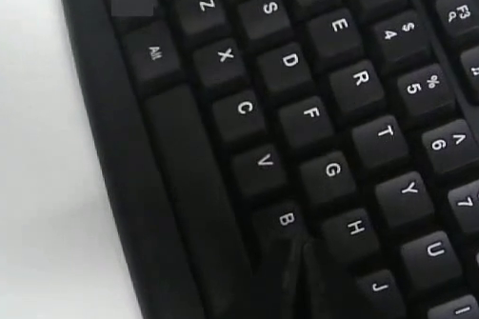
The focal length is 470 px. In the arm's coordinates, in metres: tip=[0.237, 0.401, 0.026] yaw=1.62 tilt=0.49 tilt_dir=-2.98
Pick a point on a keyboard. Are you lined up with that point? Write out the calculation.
Keyboard: at (369, 106)
Going straight down, the gripper lands at: (302, 290)
Gap right in the picture ≈ 0.020 m
Gap up in the picture ≈ 0.056 m
Picture right, in the arm's axes = (cos(yaw), sin(yaw)) = (cos(1.62), sin(1.62)) = (-0.049, 0.999)
Picture up, in the arm's axes = (-sin(yaw), cos(yaw)) = (-0.999, -0.049)
Move = gap right × picture right + gap up × picture up = 0.020 × (-0.049, 0.999) + 0.056 × (-0.999, -0.049) = (-0.057, 0.017) m
Goal = tip + move = (0.237, 0.401) + (-0.057, 0.017) = (0.180, 0.418) m
Distance to move = √((-0.057)² + 0.017²) = 0.059 m
Lined up (within 0.02 m)? 0.059 ≥ 0.02, so no
